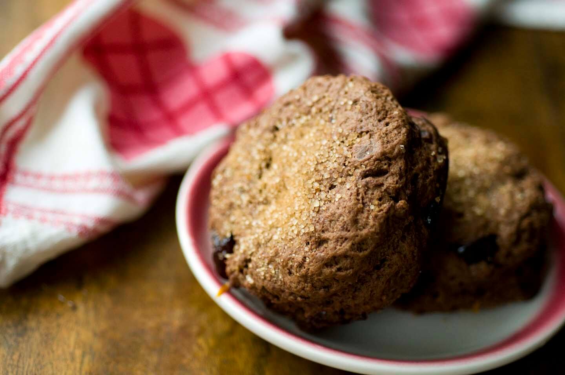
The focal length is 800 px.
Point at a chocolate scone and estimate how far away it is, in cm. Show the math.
Pixel: (328, 201)
Opposite edges: (267, 304), (391, 94)
Apparent span = √((391 - 267)² + (304 - 94)²) = 244 px
Physical span ≈ 8.3 cm
Distance = focal length · physical span / apparent span = 800 · 8.3 / 244 = 27.2 cm
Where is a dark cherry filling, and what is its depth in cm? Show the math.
Pixel: (478, 250)
Opposite edges: (457, 254), (498, 246)
Apparent span = √((498 - 457)² + (254 - 246)²) = 42 px
Physical span ≈ 1.5 cm
Distance = focal length · physical span / apparent span = 800 · 1.5 / 42 = 28.6 cm
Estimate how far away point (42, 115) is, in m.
0.337
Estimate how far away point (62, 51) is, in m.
0.331
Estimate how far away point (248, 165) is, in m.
0.293
